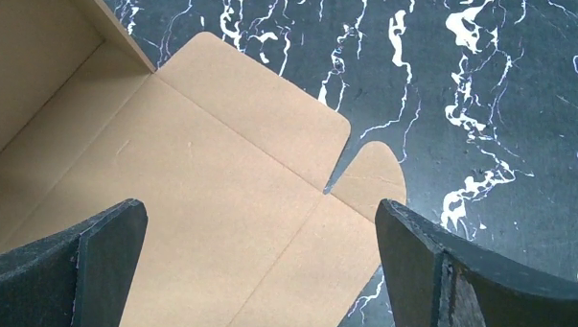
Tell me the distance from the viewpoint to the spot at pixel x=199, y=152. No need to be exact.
roughly 13 inches

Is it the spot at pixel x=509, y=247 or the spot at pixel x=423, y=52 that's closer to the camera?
the spot at pixel x=509, y=247

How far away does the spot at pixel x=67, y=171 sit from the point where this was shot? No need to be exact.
roughly 13 inches

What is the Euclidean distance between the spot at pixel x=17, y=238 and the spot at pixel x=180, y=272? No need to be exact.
roughly 5 inches

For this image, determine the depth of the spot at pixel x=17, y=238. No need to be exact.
roughly 13 inches

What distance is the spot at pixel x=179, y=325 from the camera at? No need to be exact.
roughly 12 inches

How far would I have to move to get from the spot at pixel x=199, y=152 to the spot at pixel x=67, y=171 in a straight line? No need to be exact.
roughly 4 inches

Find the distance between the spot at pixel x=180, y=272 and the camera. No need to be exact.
roughly 12 inches

